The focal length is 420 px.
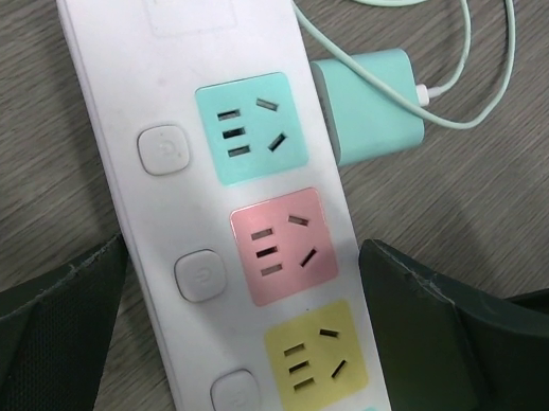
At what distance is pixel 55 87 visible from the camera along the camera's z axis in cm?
14.6

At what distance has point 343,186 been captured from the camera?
18.7 centimetres

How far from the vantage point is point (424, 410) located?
0.332ft

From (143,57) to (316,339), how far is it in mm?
109

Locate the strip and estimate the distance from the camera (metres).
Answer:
[235,153], 0.136 metres

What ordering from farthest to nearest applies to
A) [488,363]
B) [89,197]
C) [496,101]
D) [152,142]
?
[496,101] → [89,197] → [152,142] → [488,363]

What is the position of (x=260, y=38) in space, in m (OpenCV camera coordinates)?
(-0.005, -0.056, 0.139)

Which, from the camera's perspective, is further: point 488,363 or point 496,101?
point 496,101

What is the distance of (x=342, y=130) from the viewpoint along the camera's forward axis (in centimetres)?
15.3

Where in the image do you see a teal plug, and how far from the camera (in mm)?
(372, 104), 158 mm

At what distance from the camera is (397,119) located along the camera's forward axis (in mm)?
163

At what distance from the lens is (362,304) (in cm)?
15.2

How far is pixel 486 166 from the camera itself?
218 millimetres

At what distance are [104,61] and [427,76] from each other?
6.00 inches

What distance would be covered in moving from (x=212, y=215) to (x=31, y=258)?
68 millimetres

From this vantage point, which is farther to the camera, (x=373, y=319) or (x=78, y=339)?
(x=373, y=319)

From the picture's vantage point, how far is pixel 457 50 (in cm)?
21.3

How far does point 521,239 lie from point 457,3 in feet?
0.420

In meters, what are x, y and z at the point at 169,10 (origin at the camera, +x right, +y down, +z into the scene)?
(-0.034, -0.062, 0.129)
